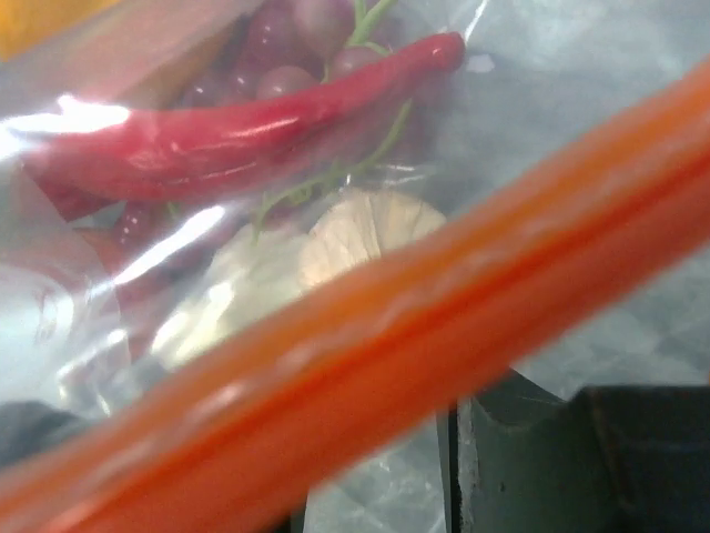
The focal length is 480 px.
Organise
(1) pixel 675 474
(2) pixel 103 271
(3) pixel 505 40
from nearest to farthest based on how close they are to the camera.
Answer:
(1) pixel 675 474
(3) pixel 505 40
(2) pixel 103 271

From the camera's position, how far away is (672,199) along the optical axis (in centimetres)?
12.4

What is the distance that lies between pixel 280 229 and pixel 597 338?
0.104 m

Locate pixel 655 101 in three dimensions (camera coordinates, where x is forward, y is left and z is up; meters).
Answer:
(0.126, -0.083, 0.046)

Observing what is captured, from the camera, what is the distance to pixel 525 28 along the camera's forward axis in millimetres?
143

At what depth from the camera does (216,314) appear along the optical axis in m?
0.176

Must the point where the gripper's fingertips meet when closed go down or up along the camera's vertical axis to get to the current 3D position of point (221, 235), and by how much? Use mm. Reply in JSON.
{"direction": "up", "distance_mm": 28}

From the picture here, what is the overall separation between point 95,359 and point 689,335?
20.2 centimetres

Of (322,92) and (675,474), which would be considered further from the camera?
(322,92)

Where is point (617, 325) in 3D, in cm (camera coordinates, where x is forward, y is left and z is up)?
(13.5, -7.7, -1.7)

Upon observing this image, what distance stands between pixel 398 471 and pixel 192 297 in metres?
0.099

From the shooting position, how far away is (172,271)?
17.9 cm

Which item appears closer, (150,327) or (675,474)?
(675,474)

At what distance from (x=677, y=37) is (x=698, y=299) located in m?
0.072

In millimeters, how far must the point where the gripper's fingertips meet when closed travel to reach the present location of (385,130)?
61

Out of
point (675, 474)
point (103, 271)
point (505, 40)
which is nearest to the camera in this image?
point (675, 474)

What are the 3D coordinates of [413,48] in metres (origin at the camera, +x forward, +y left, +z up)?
(0.153, -0.019, 0.070)

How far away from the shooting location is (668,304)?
128mm

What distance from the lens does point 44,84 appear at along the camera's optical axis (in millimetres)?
157

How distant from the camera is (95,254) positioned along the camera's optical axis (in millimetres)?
179

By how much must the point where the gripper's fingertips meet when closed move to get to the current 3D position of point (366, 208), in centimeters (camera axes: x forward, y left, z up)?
(0.1, 0.4, 3.6)

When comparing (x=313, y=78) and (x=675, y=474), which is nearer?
(x=675, y=474)

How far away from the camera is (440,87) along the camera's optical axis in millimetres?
154

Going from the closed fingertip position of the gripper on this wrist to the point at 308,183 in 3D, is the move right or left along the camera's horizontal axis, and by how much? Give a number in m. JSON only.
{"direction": "left", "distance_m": 0.022}

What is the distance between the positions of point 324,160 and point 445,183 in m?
0.040

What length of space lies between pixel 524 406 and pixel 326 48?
0.126 meters

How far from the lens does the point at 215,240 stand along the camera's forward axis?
168 mm
